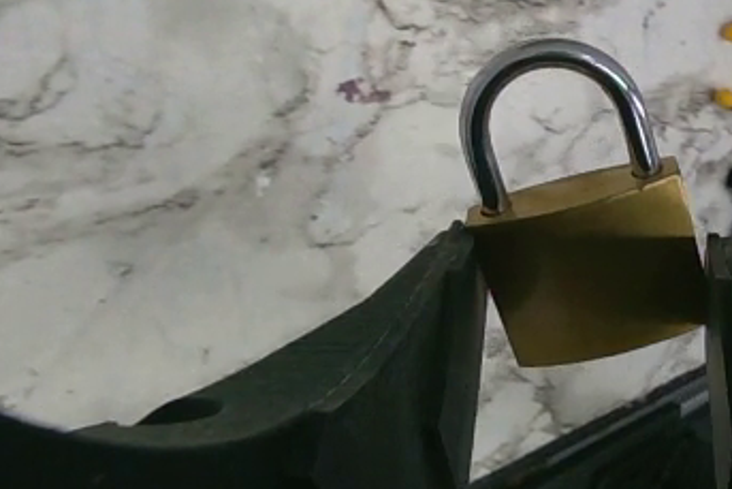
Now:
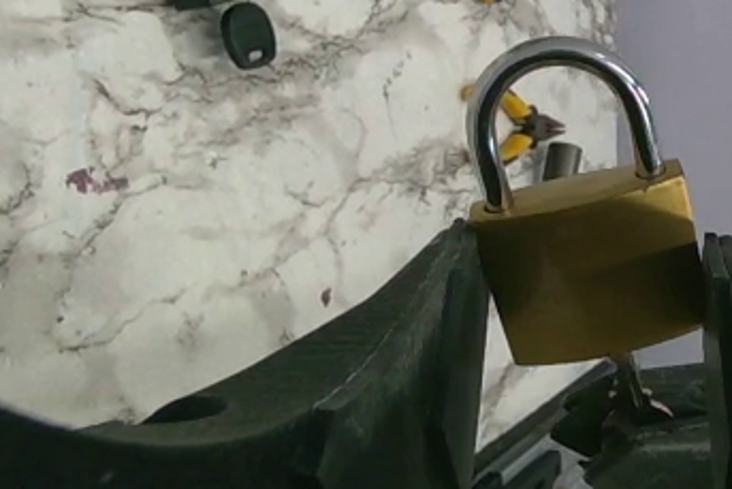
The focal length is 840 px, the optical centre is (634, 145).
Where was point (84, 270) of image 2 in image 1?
[341, 174]
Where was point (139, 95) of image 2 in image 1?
[413, 10]
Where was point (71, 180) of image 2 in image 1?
[341, 89]
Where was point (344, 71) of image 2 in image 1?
out of view
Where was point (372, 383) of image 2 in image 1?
on the gripper
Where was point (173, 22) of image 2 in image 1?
out of view
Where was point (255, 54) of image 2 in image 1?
out of view
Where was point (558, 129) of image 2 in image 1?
out of view
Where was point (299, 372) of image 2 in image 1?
on the gripper
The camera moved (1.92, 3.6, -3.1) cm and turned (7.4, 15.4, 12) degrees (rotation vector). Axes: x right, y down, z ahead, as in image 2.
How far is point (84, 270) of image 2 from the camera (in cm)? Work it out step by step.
In image 1: (341, 174)
Lens distortion: too large to triangulate
Estimated depth: about 30.7 cm
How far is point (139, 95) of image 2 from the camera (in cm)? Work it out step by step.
In image 1: (413, 10)
Lens distortion: small
Without the rotation = (413, 10) rotated by (-7.4, -15.4, -12) degrees = (136, 189)
Parallax in y = 189 - 95 = 94 px
Pixels from centre = 189 - 145 = 44 px
Depth = (focal length * move down - pixels from centre * move ahead) / parallax = (840 * 3.6 - 44 * (-3.1)) / 94 = (3024 - (-136.4)) / 94 = 3160.4 / 94 = 33.6 cm
